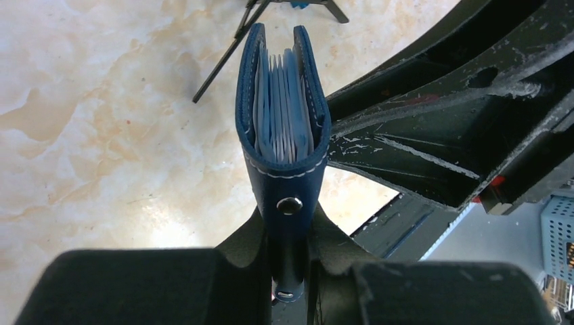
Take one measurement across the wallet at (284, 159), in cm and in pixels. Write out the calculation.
Actual span ≈ 2.0 cm
Edge pixels: (247, 168), (327, 150)
Span in pixels = sqrt((327 - 247)^2 + (168 - 150)^2) = 82 px
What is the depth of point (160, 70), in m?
0.22
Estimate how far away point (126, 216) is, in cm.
22.3
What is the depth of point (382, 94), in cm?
14.4
